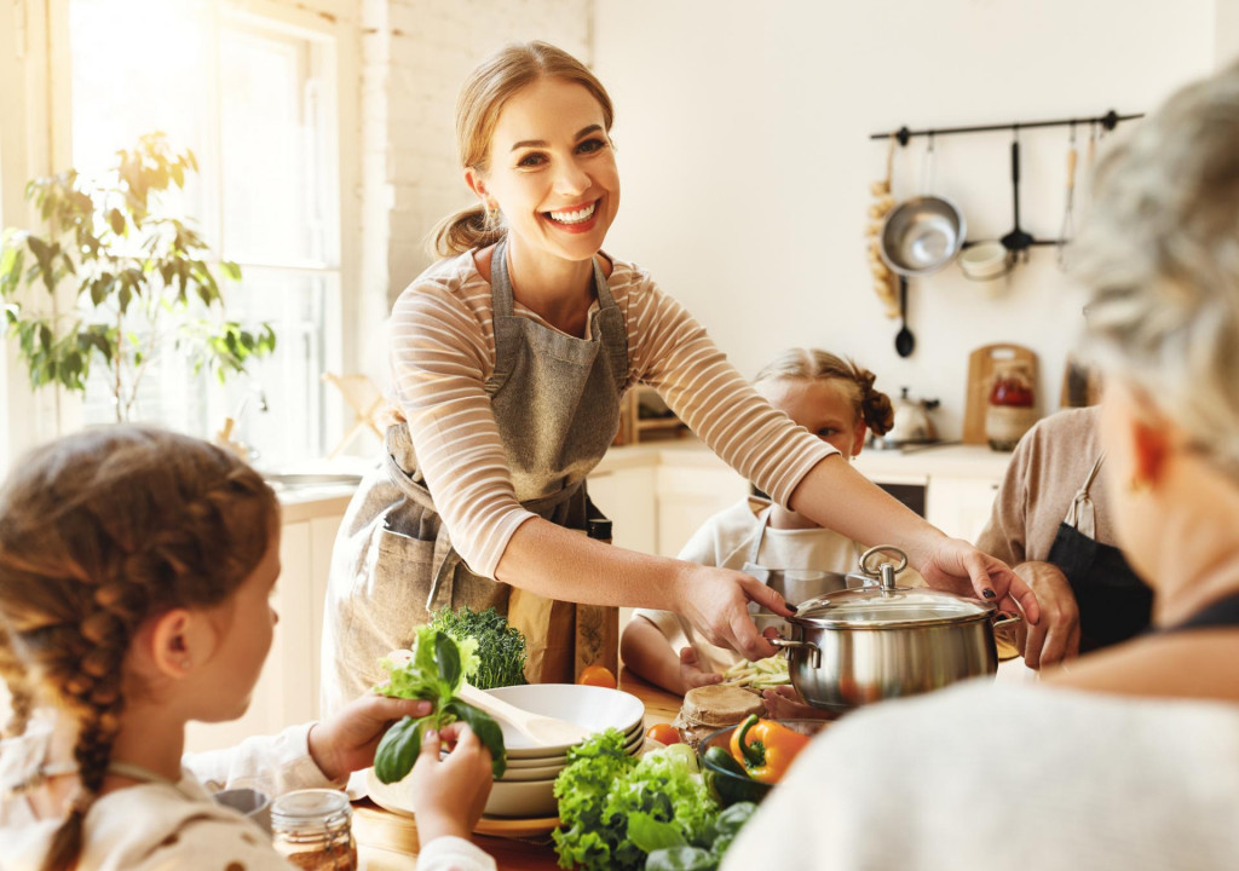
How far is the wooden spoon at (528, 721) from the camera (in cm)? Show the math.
Opposite edges: (458, 696), (579, 743)
Actual span across the line of sight ≈ 13.1 cm
Span in pixels = √((579 - 458)² + (743 - 696)²) = 130 px
Focal length ≈ 1200 px
Depth = focal length · actual span / span in pixels = 1200 · 13.1 / 130 = 120.9 cm
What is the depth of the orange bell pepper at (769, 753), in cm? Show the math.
Opposite edges: (786, 726), (748, 777)
Actual span across the line of sight ≈ 5.9 cm
Span in pixels = √((786 - 748)² + (777 - 726)²) = 64 px
Depth = focal length · actual span / span in pixels = 1200 · 5.9 / 64 = 110.6 cm
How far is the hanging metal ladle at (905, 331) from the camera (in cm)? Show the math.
Opposite edges: (904, 276), (904, 358)
Actual span across the line of sight ≈ 30.3 cm
Span in pixels = 358 - 276 = 82 px
Depth = focal length · actual span / span in pixels = 1200 · 30.3 / 82 = 443.4 cm
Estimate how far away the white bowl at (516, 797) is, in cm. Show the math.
Opposite edges: (484, 808), (557, 806)
Actual span across the line of sight ≈ 7.0 cm
Span in pixels = √((557 - 484)² + (808 - 806)²) = 73 px
Depth = focal length · actual span / span in pixels = 1200 · 7.0 / 73 = 115.1 cm
